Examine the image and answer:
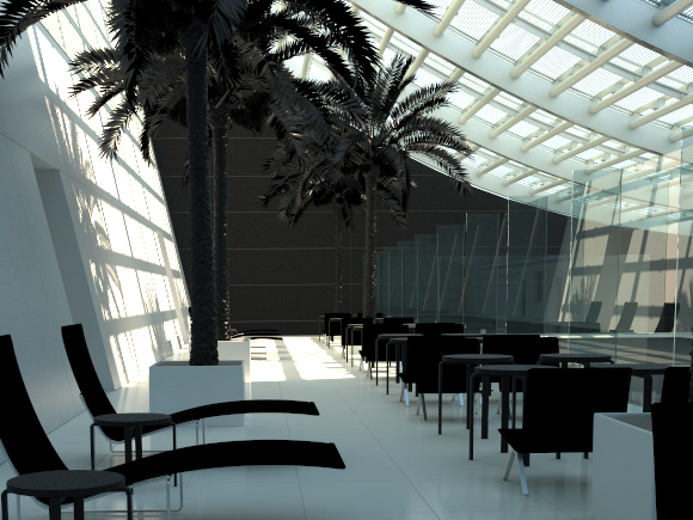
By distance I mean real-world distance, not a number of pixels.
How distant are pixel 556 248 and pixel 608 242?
93.0 inches

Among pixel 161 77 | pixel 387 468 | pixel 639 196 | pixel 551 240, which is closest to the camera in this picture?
pixel 387 468

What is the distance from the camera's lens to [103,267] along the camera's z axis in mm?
17133

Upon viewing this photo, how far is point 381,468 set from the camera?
8227 mm

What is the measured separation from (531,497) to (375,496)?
1052 millimetres

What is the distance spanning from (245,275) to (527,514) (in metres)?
30.0

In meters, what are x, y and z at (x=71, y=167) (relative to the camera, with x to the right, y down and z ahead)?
(-4.28, -1.41, 16.38)

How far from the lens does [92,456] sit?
289 inches

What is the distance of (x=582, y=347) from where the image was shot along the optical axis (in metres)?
11.2

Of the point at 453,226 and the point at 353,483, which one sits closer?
the point at 353,483

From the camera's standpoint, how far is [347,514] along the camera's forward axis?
6.43 metres

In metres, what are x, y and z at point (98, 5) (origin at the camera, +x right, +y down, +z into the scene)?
(-6.54, -6.59, 28.43)

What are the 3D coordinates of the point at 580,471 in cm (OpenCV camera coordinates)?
(182, 165, 807)

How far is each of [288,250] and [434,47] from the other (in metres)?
13.6

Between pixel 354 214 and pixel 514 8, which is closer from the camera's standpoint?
pixel 514 8

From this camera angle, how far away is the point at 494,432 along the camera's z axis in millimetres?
10426

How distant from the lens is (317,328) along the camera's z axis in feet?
119

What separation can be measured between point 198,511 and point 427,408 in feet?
21.2

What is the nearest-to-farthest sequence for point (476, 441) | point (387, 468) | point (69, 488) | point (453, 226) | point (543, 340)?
1. point (69, 488)
2. point (387, 468)
3. point (476, 441)
4. point (543, 340)
5. point (453, 226)

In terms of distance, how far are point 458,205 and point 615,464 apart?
31.0 m

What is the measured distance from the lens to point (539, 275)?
14.1 metres

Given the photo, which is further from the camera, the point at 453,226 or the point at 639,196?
the point at 453,226

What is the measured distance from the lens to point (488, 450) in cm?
921
